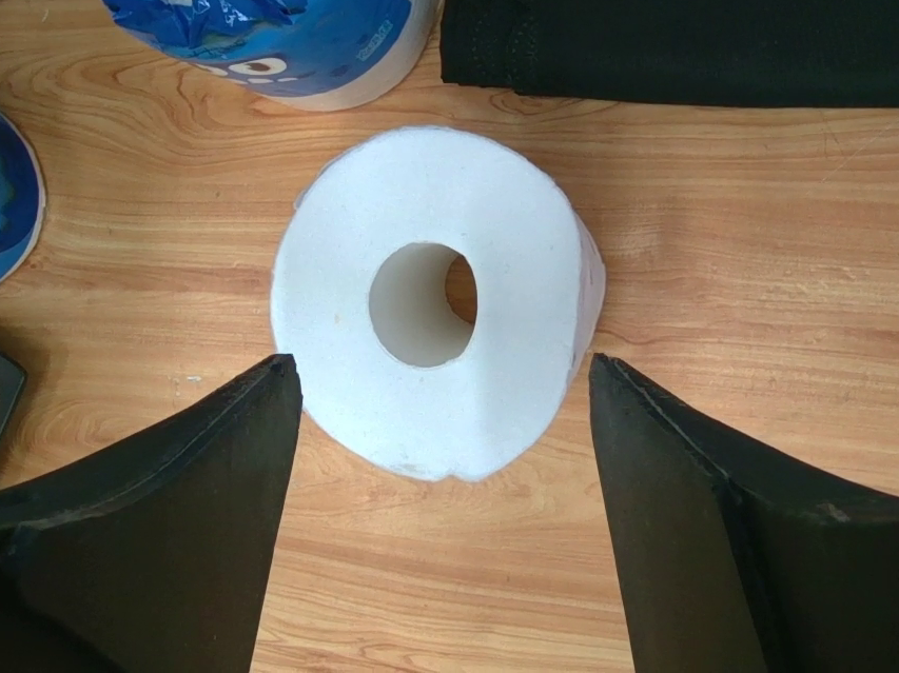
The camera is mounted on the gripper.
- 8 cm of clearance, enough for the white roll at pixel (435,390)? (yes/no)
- No
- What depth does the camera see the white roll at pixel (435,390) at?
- 8.5 in
